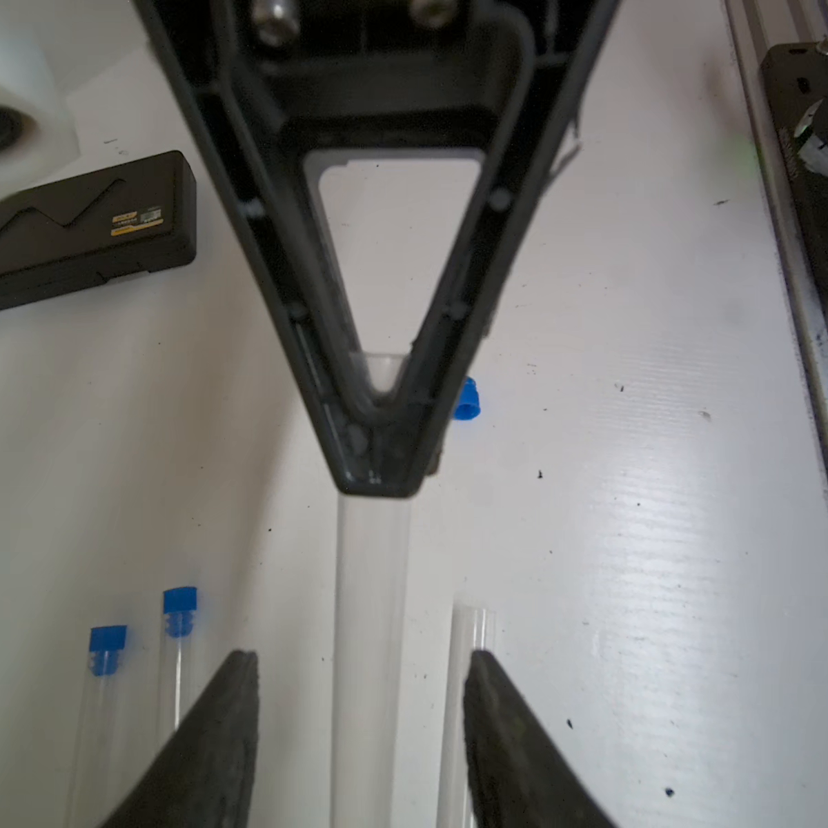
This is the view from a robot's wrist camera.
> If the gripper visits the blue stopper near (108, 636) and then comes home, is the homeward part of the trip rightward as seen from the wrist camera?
yes
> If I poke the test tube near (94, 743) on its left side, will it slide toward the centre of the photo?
yes
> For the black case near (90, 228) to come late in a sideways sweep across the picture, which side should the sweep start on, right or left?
right
